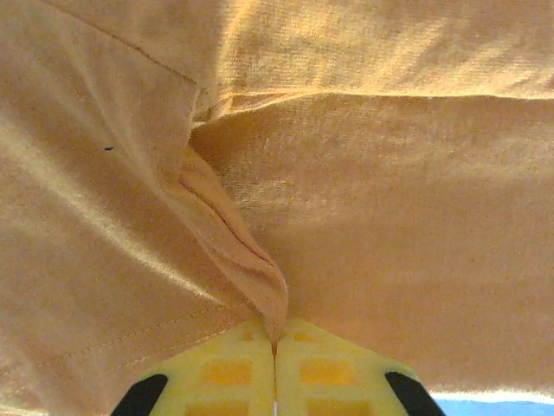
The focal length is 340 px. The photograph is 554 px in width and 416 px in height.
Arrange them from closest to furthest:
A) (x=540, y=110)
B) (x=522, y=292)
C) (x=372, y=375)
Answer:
(x=372, y=375)
(x=540, y=110)
(x=522, y=292)

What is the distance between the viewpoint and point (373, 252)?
10.0 cm

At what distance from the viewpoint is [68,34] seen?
6.9cm

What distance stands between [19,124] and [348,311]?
0.100 m

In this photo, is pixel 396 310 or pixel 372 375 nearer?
pixel 372 375

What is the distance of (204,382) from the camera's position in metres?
0.061

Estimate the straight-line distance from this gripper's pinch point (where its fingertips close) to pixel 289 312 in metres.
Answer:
0.010

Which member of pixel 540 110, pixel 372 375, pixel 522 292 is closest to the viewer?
pixel 372 375

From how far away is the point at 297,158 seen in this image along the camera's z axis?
0.089 metres

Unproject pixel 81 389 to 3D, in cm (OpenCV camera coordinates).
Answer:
(-5.8, 5.5, 10.3)

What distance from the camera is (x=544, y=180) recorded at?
0.093 m

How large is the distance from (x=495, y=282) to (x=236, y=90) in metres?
0.095

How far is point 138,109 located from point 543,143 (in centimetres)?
10.1

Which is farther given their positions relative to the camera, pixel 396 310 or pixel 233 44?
pixel 396 310

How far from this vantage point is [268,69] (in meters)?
0.071

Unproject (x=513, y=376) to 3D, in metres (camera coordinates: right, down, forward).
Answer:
(0.076, 0.052, 0.105)

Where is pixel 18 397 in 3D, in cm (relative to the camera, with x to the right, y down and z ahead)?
(-7.9, 5.9, 10.5)

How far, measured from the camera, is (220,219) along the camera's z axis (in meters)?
0.081

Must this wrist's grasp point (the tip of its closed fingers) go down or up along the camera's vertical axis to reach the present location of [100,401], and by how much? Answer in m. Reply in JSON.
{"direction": "down", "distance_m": 0.024}

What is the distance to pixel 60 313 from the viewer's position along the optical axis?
0.319ft

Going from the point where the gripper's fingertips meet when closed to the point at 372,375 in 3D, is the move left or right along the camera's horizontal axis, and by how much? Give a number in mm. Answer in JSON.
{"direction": "right", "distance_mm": 18}

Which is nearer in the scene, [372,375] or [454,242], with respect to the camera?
[372,375]

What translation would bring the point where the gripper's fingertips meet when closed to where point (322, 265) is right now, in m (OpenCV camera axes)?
(0.014, -0.019, 0.006)

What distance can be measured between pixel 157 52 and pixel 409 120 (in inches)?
2.43

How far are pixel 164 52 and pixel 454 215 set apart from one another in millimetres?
86

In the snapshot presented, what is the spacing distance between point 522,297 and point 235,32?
113 millimetres

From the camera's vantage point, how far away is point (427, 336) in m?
0.104
